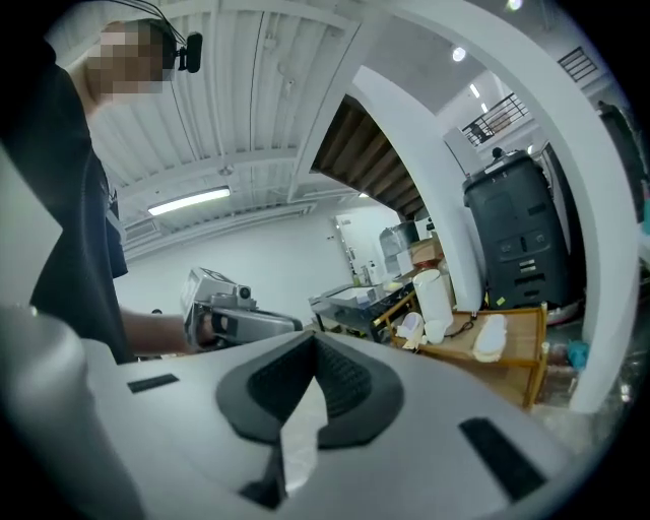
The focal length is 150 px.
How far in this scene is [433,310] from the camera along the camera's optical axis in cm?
58.9

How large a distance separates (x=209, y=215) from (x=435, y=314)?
372.5cm

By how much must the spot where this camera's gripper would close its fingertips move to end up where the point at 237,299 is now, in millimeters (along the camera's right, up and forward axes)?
(-111, -5, 102)

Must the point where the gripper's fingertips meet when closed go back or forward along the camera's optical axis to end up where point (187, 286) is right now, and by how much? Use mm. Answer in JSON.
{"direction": "forward", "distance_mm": 77}

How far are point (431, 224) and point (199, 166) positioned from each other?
2.91m

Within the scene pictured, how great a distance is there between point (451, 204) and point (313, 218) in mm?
3140

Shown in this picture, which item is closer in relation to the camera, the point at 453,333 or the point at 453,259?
the point at 453,333

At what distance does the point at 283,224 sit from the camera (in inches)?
139.12

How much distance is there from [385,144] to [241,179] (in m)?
2.22

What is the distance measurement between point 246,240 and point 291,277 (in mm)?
1309

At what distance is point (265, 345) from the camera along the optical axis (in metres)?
0.09

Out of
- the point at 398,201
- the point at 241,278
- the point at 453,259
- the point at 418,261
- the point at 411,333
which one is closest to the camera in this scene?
the point at 411,333

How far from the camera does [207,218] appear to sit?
2.82 metres

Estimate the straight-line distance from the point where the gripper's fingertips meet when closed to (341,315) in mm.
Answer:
974

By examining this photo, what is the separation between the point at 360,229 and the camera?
158.93 inches

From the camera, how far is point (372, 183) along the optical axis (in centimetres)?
246.5

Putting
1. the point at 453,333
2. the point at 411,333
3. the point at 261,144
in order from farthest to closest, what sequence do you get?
the point at 261,144, the point at 411,333, the point at 453,333

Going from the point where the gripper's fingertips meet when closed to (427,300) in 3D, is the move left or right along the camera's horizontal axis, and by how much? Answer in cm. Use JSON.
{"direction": "right", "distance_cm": 50.2}

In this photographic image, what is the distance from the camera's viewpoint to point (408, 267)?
163.2 cm

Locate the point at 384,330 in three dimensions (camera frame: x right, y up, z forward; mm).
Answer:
(367, -390, 764)

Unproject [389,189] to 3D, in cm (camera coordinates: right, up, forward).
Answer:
(132.9, 130.3, 255.1)

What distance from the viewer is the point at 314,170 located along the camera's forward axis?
7.654 feet

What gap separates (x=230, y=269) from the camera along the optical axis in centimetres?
297.1

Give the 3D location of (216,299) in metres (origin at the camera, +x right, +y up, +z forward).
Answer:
(-0.135, -0.053, 0.182)

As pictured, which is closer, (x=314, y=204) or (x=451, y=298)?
(x=451, y=298)

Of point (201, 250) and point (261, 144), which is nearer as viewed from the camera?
point (261, 144)

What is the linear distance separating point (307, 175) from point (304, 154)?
48.9 centimetres
